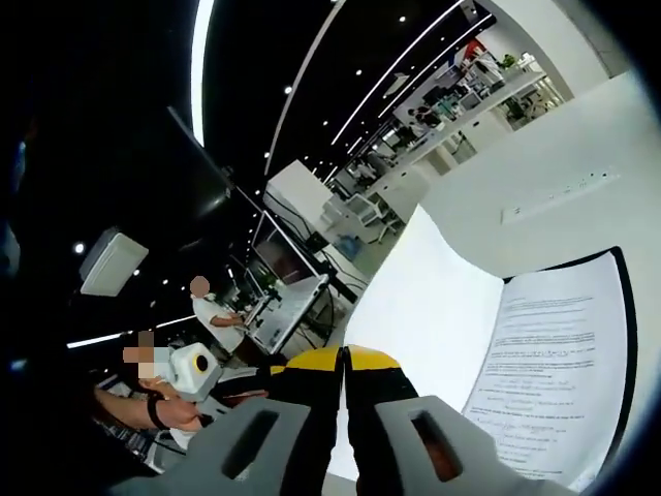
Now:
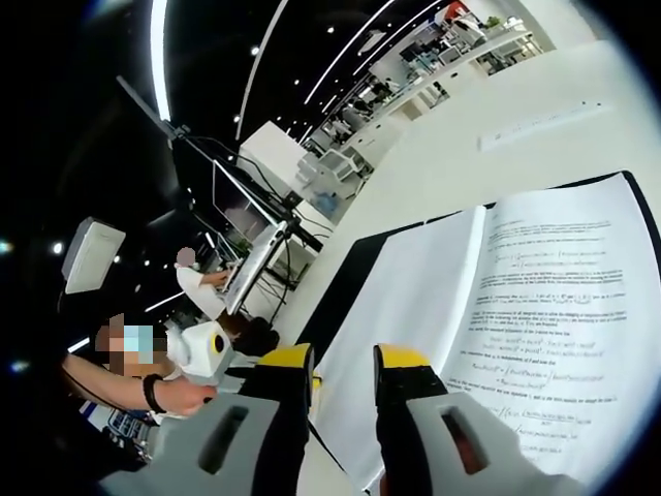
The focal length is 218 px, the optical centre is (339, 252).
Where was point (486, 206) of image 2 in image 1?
[505, 279]
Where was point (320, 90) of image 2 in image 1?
[347, 131]
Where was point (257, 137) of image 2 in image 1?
[285, 175]
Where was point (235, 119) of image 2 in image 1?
[266, 155]
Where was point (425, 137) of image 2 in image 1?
[453, 199]
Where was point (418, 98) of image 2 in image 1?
[443, 147]
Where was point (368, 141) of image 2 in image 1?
[393, 188]
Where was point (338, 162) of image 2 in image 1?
[363, 207]
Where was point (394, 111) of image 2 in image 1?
[419, 159]
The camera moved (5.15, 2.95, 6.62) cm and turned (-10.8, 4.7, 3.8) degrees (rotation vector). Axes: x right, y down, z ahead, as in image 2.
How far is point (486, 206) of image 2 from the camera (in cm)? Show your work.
In image 1: (505, 279)
Lens distortion: too large to triangulate
Depth ≈ 21.4 cm
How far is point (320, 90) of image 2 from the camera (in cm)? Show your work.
In image 1: (347, 131)
Lens distortion: too large to triangulate
Depth ≈ 427.2 cm
